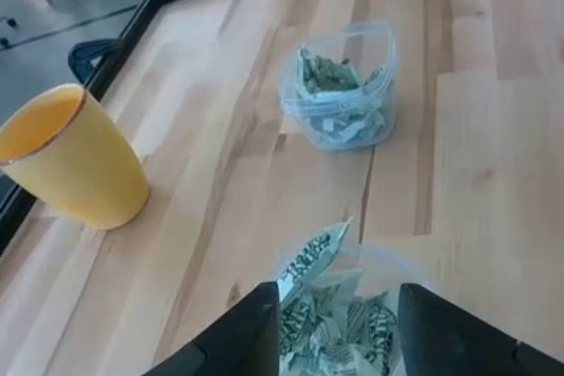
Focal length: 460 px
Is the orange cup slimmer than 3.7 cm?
Nope.
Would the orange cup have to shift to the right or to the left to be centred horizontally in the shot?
right
